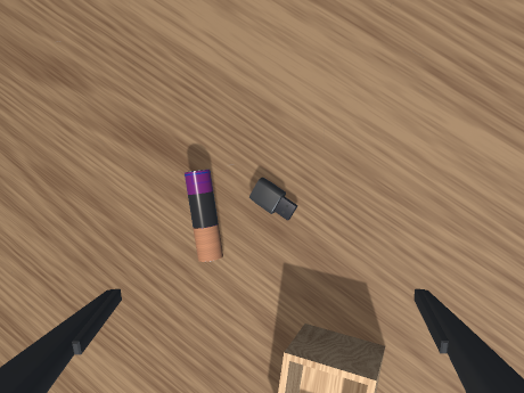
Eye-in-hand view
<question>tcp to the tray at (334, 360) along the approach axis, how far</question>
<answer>3.5 inches</answer>
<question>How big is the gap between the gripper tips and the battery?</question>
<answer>6.5 inches</answer>
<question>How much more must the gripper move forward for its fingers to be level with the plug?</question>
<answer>5.7 inches</answer>
